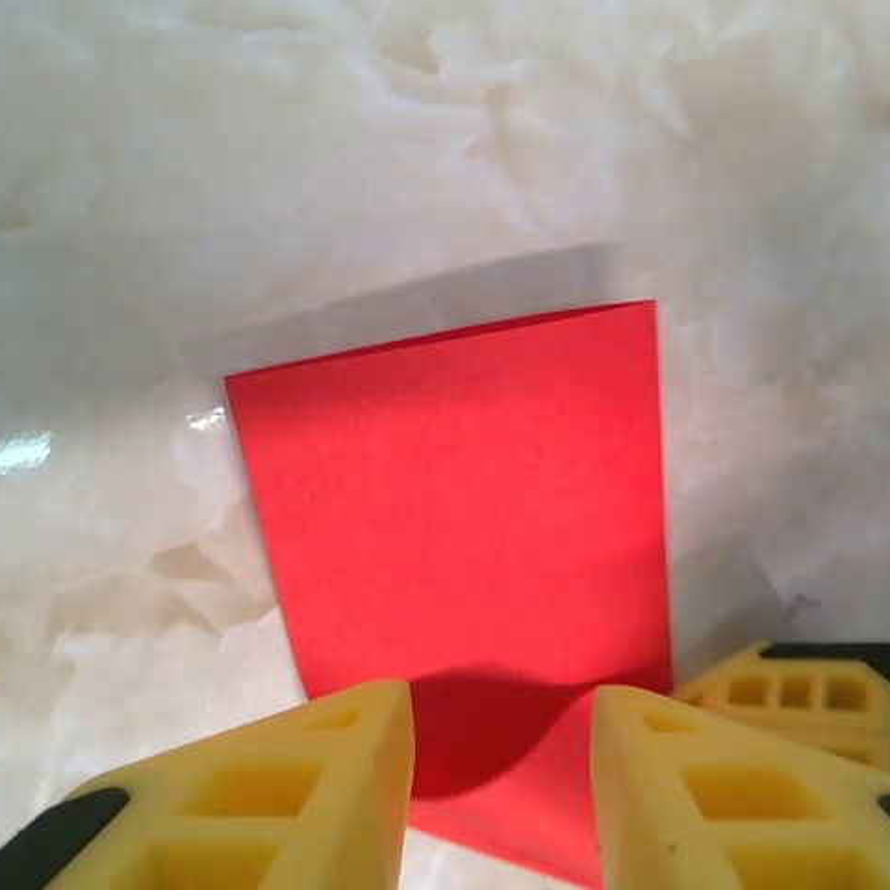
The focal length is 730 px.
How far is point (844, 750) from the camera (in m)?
0.16
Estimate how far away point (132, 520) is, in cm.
14.1
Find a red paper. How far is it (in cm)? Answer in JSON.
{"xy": [457, 503], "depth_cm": 15.5}
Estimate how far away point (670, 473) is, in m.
0.20
